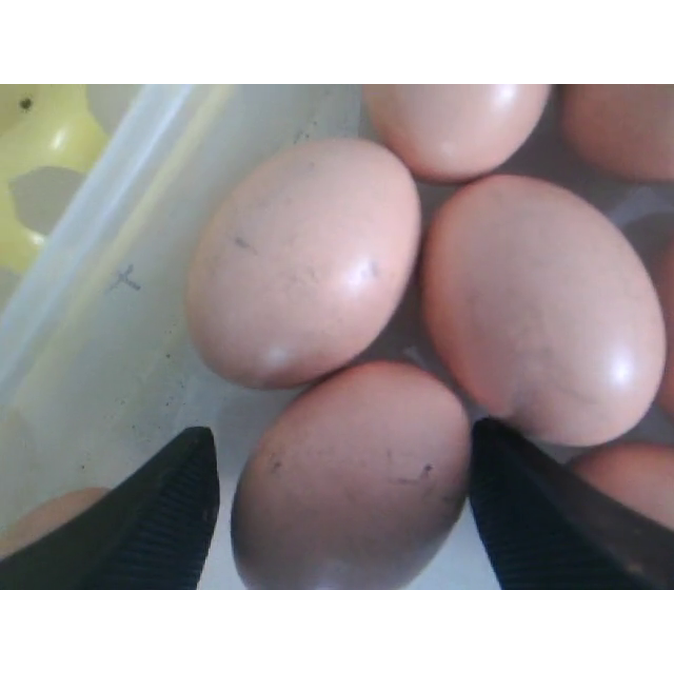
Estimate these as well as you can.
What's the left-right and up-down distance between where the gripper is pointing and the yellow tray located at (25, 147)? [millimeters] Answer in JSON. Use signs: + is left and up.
{"left_mm": 63, "up_mm": 69}
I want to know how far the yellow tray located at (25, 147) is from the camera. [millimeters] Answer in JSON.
{"value_mm": 104}
